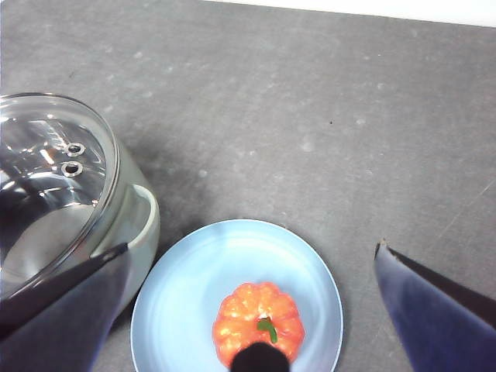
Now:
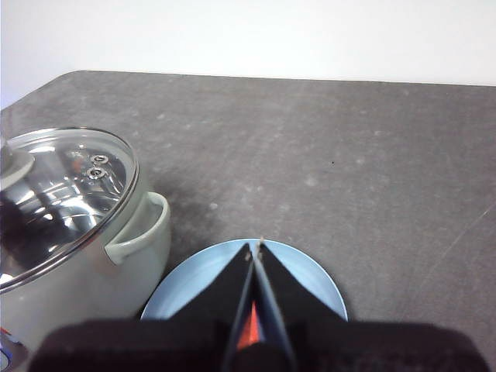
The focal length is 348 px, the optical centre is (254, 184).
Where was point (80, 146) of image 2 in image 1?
[49, 116]
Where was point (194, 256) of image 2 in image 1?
[187, 238]
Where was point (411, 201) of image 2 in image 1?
[411, 173]
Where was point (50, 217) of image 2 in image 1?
[23, 192]
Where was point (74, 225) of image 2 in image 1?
[53, 202]
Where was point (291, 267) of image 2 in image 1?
[285, 249]
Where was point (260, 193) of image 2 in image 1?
[253, 159]
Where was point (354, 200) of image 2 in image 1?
[352, 170]
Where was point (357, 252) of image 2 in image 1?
[353, 231]
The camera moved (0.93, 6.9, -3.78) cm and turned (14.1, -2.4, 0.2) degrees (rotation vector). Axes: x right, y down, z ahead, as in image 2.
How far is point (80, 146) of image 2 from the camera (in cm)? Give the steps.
Match in image 1: (49, 116)
Lens distortion: small
Corrected for the turn = (49, 116) rotated by (-14.1, 2.4, -0.2) degrees = (71, 204)
Shift in y = 204 - 146 = 58 px
Pixels from centre = 204 - 184 = 20 px
Depth = (focal length × move down - pixels from centre × move ahead) / shift = (348 × 6.9 - 20 × (-3.78)) / 58 = (2401.2 - (-75.6)) / 58 = 2476.8 / 58 = 42.7 cm
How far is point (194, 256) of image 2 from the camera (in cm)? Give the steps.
Match in image 1: (187, 238)
Lens distortion: small
Corrected for the turn = (187, 238) rotated by (-14.1, 2.4, -0.2) degrees = (198, 331)
Shift in y = 331 - 256 = 75 px
Pixels from centre = 331 - 184 = 147 px
Depth = (focal length × move down - pixels from centre × move ahead) / shift = (348 × 6.9 - 147 × (-3.78)) / 75 = (2401.2 - (-555.66)) / 75 = 2956.86 / 75 = 39.4 cm
